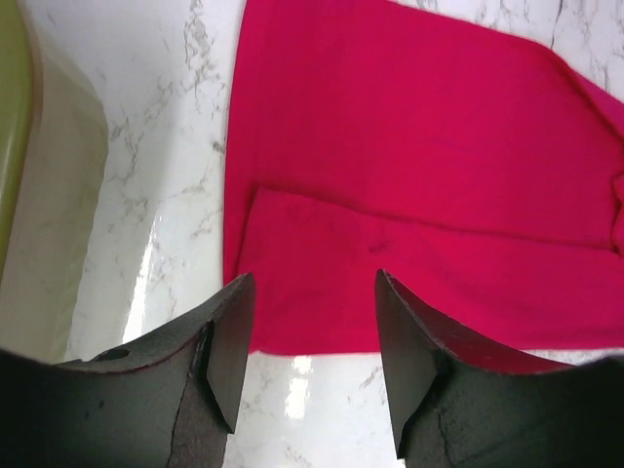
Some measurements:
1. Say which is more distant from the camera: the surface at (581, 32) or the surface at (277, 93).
surface at (581, 32)
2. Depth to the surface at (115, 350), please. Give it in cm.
7.7
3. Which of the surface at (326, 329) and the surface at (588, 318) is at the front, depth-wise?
surface at (326, 329)
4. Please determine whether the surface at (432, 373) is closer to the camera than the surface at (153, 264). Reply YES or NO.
YES
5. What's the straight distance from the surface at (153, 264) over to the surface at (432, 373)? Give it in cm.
26.3
